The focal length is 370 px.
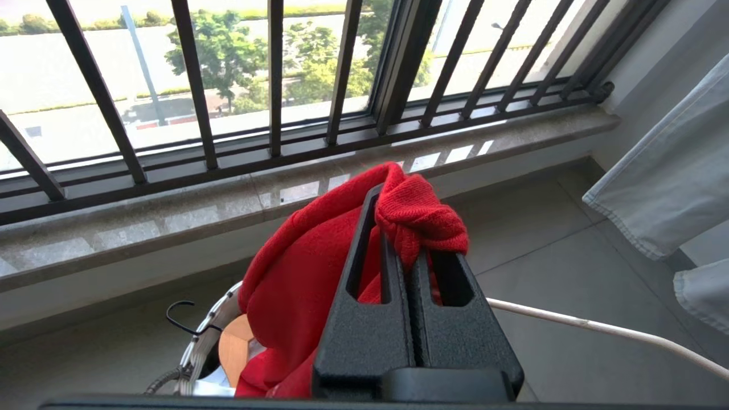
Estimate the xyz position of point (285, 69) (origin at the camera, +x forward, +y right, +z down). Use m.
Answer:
(0.703, -0.152, -0.268)

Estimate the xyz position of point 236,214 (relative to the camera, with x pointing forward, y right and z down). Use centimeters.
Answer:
(76.2, -26.4, 0.9)

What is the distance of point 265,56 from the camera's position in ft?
2.161

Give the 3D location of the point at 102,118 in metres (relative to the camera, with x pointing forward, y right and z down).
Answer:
(0.631, -0.451, -0.157)

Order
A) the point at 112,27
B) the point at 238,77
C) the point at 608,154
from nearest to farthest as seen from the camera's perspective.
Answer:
the point at 112,27
the point at 238,77
the point at 608,154

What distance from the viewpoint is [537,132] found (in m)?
1.132

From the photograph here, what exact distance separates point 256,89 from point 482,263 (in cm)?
80.1

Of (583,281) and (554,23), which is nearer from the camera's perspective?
(554,23)

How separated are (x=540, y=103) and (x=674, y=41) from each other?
0.364 meters

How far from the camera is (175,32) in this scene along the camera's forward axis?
0.566 meters

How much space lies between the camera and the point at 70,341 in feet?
2.638

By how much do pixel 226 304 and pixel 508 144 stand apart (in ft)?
2.835

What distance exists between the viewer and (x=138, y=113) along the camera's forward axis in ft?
2.128

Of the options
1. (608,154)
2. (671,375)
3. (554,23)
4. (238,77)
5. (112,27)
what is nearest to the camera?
(112,27)

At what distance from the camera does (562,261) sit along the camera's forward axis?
1198 millimetres

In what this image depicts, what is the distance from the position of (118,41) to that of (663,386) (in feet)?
4.910

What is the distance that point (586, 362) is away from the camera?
3.382 feet

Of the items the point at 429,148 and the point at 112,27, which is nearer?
the point at 112,27

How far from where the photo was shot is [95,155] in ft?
2.236

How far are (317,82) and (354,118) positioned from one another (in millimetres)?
160

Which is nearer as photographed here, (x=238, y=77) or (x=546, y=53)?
(x=238, y=77)

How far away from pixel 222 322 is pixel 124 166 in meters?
0.357

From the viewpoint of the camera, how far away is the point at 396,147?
0.966 metres
